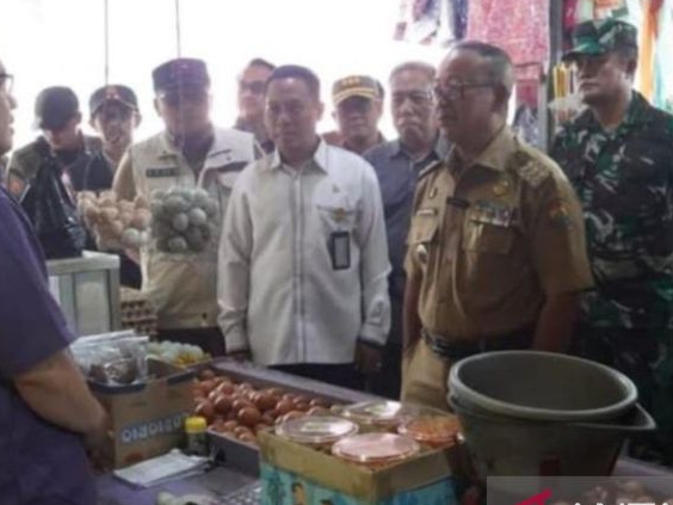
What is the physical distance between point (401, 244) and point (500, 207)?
1.04 meters

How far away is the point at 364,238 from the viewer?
3.09m

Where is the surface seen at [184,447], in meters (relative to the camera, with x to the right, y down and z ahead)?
(-0.37, 0.48, 2.23)

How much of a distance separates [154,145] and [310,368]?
41.9 inches

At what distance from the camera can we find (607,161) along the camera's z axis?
9.90 feet

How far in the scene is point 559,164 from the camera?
316 centimetres

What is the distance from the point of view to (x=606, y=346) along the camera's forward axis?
306 cm

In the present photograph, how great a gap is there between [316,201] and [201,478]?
1.19 m

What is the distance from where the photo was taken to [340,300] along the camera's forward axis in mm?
3021

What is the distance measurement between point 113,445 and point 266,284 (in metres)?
1.03

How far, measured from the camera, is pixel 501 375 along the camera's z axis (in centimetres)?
157

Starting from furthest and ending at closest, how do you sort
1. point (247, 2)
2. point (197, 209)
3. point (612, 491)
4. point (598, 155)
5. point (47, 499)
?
point (247, 2)
point (598, 155)
point (197, 209)
point (47, 499)
point (612, 491)

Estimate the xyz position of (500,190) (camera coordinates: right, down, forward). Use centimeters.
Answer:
(45, -17, 249)

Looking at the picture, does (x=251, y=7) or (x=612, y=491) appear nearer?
(x=612, y=491)

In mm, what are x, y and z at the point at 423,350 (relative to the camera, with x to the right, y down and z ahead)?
(253, 287, 2663)

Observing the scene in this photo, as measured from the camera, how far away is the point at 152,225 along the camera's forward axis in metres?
2.58

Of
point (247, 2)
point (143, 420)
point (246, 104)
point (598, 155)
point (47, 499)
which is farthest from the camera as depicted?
point (247, 2)

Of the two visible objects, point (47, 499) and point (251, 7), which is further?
point (251, 7)

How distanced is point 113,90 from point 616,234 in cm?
252

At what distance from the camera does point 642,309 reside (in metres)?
2.98

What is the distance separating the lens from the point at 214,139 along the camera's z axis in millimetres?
3396

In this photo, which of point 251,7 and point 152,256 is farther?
point 251,7

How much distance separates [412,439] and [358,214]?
164 cm
